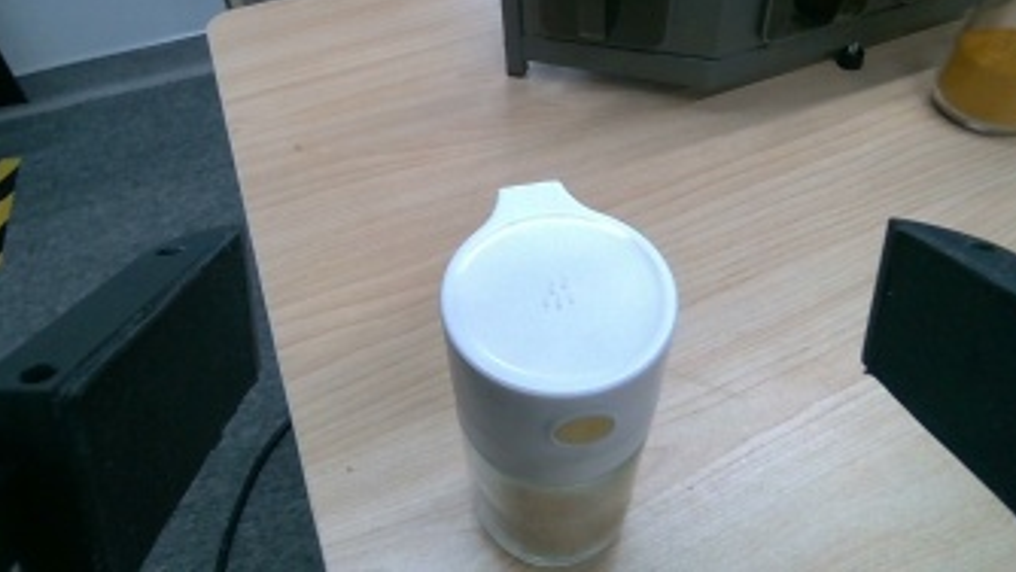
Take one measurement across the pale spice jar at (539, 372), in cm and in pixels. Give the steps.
True span ≈ 6.7 cm
Endpoints: (448, 351), (656, 400)
Apparent span = √((656 − 448)² + (400 − 351)²) = 214 px
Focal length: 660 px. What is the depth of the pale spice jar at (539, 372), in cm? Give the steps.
Distance from the camera = focal length × true span ÷ apparent span = 660 × 6.7 ÷ 214 = 20.7 cm
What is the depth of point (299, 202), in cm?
46.7
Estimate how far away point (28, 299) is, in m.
1.481
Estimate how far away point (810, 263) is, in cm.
40.6
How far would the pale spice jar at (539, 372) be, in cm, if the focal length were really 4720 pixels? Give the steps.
Distance from the camera = focal length × true span ÷ apparent span = 4720 × 6.7 ÷ 214 = 147.8 cm
